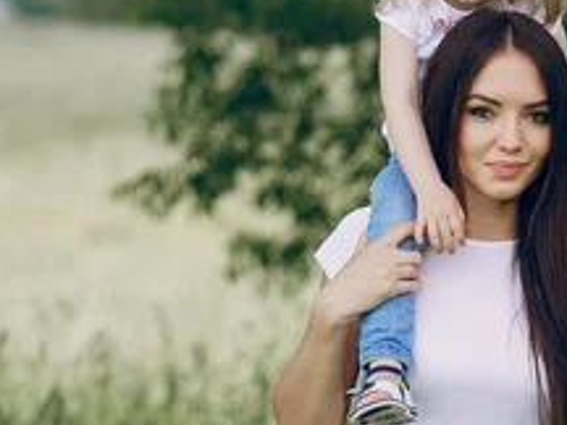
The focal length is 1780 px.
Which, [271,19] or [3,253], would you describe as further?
[3,253]

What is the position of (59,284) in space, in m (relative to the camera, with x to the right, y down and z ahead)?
(-1.89, 0.61, 15.23)

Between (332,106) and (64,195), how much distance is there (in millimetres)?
15419

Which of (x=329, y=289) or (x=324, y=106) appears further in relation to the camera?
(x=324, y=106)

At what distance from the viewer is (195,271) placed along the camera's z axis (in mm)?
16798

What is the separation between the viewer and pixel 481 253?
2848mm

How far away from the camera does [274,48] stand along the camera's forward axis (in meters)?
6.76

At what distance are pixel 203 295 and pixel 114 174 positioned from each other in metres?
9.11

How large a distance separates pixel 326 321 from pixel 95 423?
13.8 feet

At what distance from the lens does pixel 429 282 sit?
112 inches

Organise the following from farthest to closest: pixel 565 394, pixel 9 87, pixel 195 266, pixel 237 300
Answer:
pixel 9 87 → pixel 195 266 → pixel 237 300 → pixel 565 394

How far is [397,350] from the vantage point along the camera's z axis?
2.68 meters

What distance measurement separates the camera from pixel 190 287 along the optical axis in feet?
50.5

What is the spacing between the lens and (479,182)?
281cm

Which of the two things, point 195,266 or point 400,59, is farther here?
point 195,266

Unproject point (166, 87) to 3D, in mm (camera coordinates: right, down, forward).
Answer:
(-443, -474, 6866)

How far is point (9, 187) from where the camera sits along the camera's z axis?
22576 millimetres

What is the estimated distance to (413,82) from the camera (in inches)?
125

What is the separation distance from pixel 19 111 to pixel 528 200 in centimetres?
3021

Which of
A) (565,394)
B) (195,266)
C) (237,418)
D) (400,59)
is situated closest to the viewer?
(565,394)

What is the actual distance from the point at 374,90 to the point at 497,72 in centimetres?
379

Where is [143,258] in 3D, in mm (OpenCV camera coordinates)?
(-1371, 452, 17589)

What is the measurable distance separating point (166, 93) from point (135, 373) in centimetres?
180
